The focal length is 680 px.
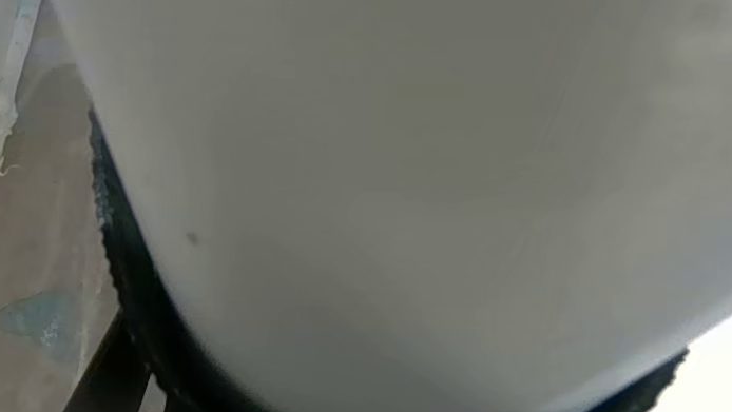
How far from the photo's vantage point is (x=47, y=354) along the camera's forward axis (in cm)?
21.3

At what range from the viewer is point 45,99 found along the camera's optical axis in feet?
0.794

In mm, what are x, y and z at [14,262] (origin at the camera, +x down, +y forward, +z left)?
(19, 220, 122)

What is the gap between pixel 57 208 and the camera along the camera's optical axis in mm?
229

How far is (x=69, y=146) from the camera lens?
0.238 m

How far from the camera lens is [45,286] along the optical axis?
0.721 feet

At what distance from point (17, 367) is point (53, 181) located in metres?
0.067

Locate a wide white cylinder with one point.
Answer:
(430, 144)

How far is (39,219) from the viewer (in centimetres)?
22.6

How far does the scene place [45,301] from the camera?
8.59 inches

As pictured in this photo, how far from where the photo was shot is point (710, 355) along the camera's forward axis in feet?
0.906

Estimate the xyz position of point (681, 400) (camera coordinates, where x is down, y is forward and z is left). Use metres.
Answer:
(0.074, 0.268, -0.117)
